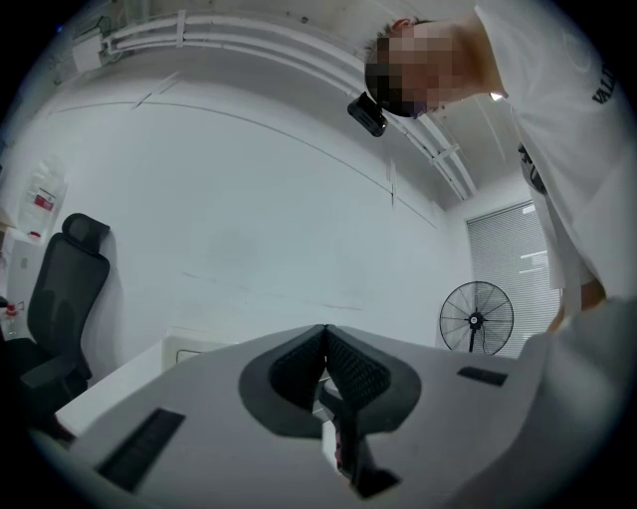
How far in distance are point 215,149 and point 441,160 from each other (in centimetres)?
207.8

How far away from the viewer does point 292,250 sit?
786 mm

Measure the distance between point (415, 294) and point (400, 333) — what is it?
0.374 meters

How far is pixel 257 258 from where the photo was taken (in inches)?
27.62

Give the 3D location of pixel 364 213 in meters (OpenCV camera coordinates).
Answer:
(0.333, -0.300, 1.071)

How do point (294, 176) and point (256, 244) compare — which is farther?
point (294, 176)

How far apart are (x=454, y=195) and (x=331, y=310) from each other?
2486mm

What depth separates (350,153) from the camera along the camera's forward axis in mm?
1161

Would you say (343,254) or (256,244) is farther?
(343,254)

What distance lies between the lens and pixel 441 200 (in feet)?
6.333

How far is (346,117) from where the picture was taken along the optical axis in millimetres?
1302

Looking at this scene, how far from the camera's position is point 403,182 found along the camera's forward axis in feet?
4.786

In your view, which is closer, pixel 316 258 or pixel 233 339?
pixel 233 339

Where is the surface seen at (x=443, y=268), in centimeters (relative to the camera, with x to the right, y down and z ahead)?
(149.3, 18.7, 151.6)

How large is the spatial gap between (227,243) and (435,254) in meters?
1.940

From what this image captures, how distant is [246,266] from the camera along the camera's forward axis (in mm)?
672

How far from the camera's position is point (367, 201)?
111.4cm

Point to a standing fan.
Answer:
[476,319]
